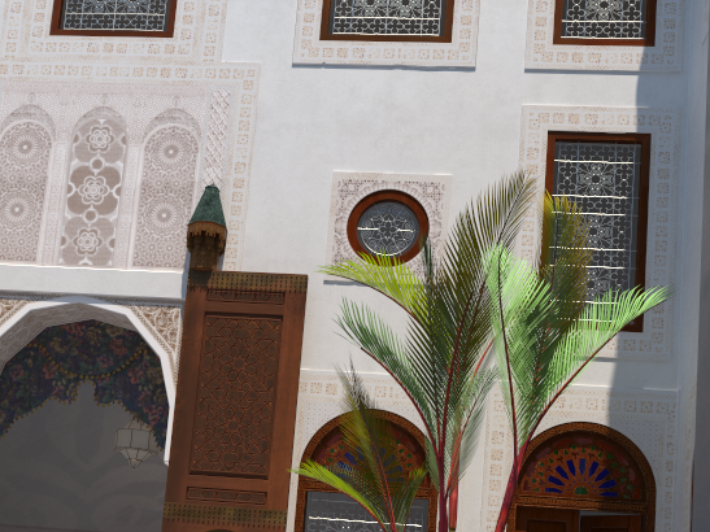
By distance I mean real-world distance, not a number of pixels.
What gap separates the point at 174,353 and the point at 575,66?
7.75 feet

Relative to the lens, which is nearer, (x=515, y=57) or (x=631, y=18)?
(x=515, y=57)

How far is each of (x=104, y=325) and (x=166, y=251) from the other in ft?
1.76

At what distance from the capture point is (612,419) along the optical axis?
5241mm

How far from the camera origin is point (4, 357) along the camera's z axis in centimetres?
567

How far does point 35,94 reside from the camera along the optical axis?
19.5ft

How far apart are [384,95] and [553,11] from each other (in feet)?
2.97

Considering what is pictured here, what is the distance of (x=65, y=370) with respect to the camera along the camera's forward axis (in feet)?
18.7

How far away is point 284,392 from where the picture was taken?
5.27 metres

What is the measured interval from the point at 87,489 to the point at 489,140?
3.67 m

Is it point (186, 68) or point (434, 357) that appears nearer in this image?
point (434, 357)

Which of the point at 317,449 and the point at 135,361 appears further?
the point at 135,361

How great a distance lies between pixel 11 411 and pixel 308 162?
1.94m

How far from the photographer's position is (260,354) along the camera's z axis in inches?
211

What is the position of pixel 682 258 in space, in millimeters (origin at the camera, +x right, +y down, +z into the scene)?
(1500, -15, 5502)

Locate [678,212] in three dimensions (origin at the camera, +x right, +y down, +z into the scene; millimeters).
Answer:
(1491, -228, 5585)

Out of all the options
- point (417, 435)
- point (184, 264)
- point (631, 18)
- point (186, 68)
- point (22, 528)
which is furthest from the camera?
point (631, 18)

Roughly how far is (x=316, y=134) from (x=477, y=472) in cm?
185

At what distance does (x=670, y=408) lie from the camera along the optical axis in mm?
5250

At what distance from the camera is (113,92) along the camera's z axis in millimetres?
5924

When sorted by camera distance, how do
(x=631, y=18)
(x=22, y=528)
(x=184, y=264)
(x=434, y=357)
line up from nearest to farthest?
(x=434, y=357) < (x=184, y=264) < (x=22, y=528) < (x=631, y=18)

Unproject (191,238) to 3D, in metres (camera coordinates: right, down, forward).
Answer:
(-0.79, -0.13, 5.55)

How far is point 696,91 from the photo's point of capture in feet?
18.5
